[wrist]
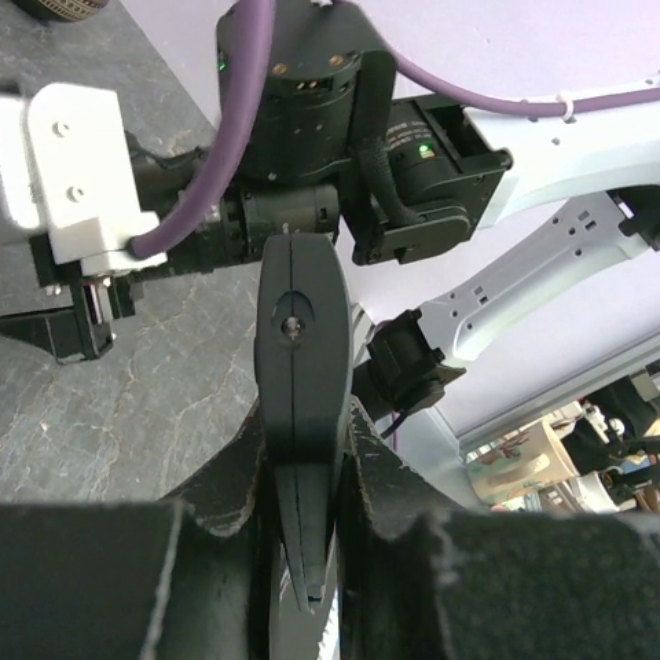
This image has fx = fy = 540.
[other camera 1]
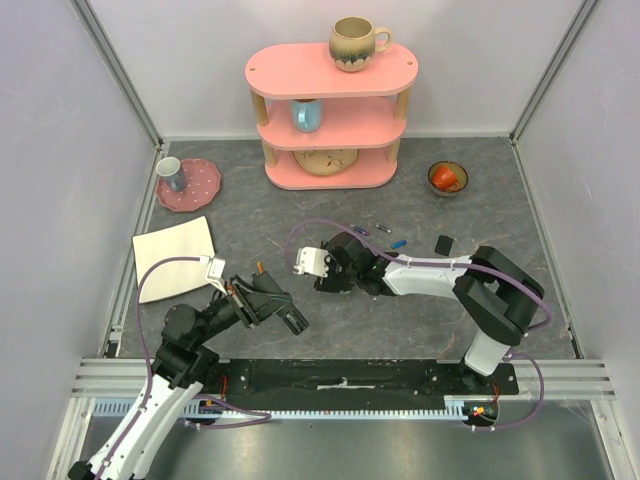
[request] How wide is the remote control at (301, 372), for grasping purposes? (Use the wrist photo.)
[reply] 0.5 inches
